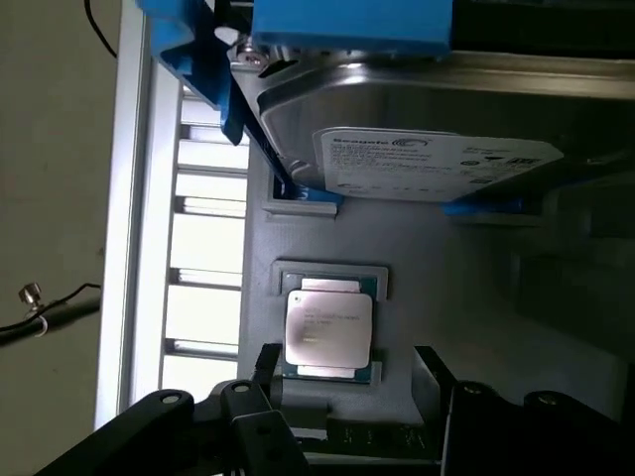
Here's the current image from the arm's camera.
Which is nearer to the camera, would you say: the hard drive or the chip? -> The hard drive
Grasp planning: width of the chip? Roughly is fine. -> Approximately 4 cm
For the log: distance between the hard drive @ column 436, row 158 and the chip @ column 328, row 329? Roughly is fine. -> Approximately 11 cm
